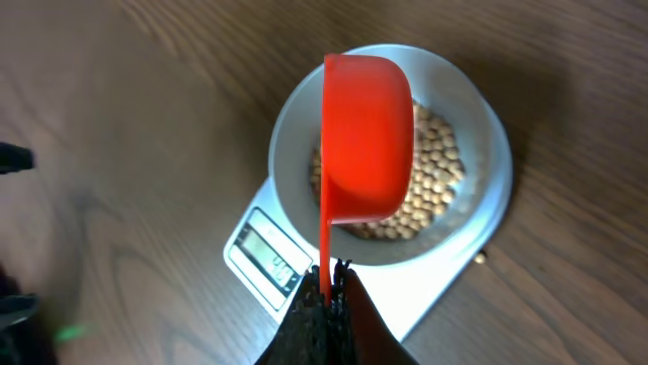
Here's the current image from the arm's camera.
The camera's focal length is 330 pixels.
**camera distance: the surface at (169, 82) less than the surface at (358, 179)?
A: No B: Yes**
A

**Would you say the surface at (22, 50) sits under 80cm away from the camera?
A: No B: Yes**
B

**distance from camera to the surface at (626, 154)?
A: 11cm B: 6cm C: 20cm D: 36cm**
C

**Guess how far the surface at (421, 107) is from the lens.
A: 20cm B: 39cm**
A

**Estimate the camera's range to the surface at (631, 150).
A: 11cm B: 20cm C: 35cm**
B

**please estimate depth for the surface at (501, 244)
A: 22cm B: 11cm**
A

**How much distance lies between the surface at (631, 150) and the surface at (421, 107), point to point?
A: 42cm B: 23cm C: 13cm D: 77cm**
C

